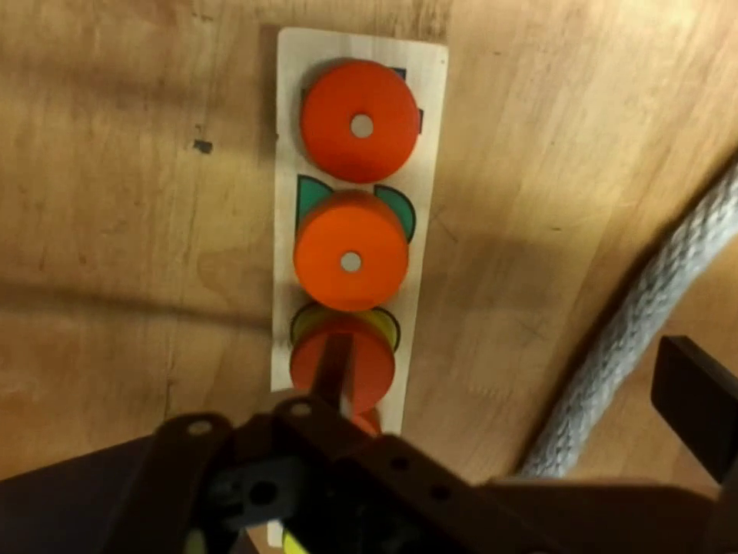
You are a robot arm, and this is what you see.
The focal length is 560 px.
Q1. Which one is closer to the lens, the table seen at (99, 192) or the wooden peg board seen at (421, 68), in this image? Reply in plain English.
A1. Looks like the wooden peg board.

Q2. the camera and pixel (363, 354) more than 40 cm apart?
A2. No

Q3. Estimate how far the table seen at (99, 192) lies from the wooden peg board seen at (421, 68) in the physical scene. Reply in plain English.
A3. ~11.9 cm

Q4. How far into the scene is pixel (452, 135), counting from the camera? Reply in plain English.
A4. Approximately 19.5 cm.

Q5. i need the depth for pixel (660, 119)
Reply in plain English.
A5. Looks like 19.3 cm.

Q6. Give me the depth of pixel (3, 263). Reply in plain English.
A6. I'd say 21.2 cm.

Q7. distance camera pixel (192, 76)
Reply in plain English.
A7. Approximately 18.7 cm.

Q8. Guess how far pixel (161, 206) is from the lens. Reply in plain English.
A8. About 20.4 cm.

